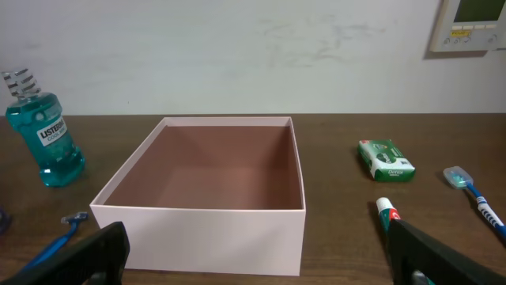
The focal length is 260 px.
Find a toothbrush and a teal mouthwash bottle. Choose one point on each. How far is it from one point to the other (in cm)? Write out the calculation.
Toothbrush: at (457, 176), depth ≈ 37.1 cm
Teal mouthwash bottle: at (34, 114), depth ≈ 35.5 cm
Difference across the image ≈ 61.1 cm
Depth difference = 37.1 − 35.5 = 1.6 cm
Straight-line distance = √(difference across the image² + depth difference²) = √(61.1² + 1.6²) = 61.1 cm
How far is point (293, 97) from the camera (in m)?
0.62
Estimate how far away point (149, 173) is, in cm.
33.9
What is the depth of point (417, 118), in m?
0.59
